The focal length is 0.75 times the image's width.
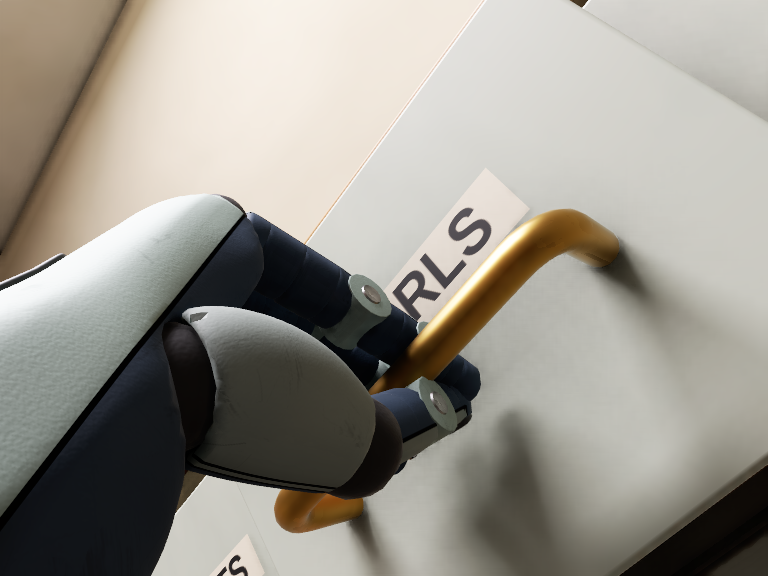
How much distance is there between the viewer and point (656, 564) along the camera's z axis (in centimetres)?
18.5

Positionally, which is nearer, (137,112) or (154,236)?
(154,236)

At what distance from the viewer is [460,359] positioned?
14.9 centimetres

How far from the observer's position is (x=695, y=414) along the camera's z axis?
5.12 inches

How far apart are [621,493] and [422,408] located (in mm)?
55

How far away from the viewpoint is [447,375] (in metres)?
0.145

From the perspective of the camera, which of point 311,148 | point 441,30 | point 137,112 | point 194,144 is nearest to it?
point 441,30

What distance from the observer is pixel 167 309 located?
81 mm

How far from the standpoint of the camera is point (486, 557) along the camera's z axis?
15.6 centimetres

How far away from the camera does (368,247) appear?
0.195 meters

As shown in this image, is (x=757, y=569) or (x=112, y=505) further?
(x=757, y=569)

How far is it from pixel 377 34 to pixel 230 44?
36.3 centimetres

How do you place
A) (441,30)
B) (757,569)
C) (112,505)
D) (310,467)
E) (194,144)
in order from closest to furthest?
(112,505)
(310,467)
(757,569)
(441,30)
(194,144)

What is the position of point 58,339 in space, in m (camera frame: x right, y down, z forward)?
(-0.037, 0.006, 0.066)

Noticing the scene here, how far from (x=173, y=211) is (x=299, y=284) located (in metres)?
0.033

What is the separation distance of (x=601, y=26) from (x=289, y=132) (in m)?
0.829

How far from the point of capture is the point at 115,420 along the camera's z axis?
6.3 centimetres

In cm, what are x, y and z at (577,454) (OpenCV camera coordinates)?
(4.8, 4.2, 14.5)

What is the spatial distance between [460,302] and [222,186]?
967mm

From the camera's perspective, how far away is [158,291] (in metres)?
0.082

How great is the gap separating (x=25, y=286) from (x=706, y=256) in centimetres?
13.3

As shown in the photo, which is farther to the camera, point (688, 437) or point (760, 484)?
point (760, 484)

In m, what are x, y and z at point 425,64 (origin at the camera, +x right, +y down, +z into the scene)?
(0.056, -0.302, 0.783)
